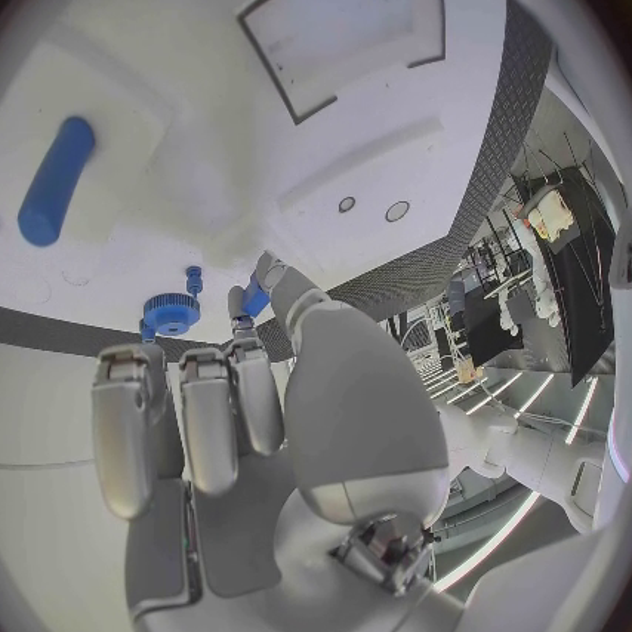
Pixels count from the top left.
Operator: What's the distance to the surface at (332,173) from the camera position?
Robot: 11.3 cm
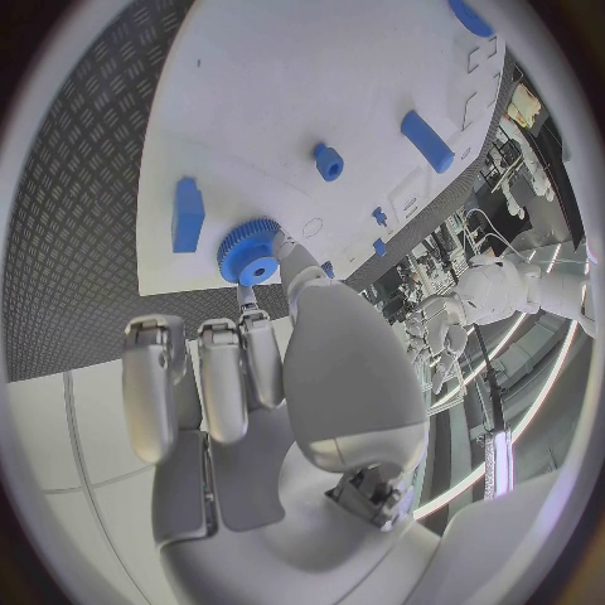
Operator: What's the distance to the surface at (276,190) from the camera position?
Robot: 11.0 cm
